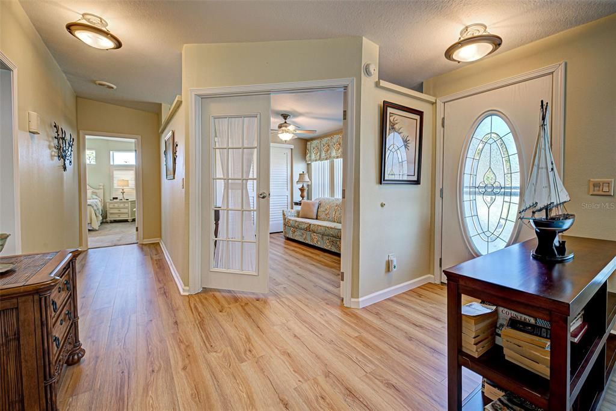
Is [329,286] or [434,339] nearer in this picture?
[434,339]

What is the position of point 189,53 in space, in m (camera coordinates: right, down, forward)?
(-1.14, -1.47, 2.54)

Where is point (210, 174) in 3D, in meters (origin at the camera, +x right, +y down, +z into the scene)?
(-0.97, -0.31, 2.61)

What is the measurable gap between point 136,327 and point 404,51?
3352 mm

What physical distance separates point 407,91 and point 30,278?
3010 millimetres

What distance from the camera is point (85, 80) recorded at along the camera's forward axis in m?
3.53

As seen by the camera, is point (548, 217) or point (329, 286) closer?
point (548, 217)

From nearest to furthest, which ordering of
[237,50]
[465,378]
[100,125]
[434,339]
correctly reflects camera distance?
[465,378], [434,339], [237,50], [100,125]

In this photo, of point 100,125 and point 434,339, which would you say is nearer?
point 434,339

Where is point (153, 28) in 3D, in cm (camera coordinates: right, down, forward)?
(-133, -152, 226)

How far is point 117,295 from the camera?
260 cm

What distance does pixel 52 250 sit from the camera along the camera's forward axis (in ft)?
9.09

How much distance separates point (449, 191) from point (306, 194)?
13.0 ft

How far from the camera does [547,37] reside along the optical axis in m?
2.22

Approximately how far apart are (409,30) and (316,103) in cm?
185

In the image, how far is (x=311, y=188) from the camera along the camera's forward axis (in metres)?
6.51

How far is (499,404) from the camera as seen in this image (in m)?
1.09

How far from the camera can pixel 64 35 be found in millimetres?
2396

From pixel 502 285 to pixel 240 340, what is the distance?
5.38 feet

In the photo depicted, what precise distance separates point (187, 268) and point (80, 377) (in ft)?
3.92

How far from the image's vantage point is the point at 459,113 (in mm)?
2768

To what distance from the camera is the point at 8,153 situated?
184cm

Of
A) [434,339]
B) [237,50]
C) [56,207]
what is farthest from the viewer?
[56,207]
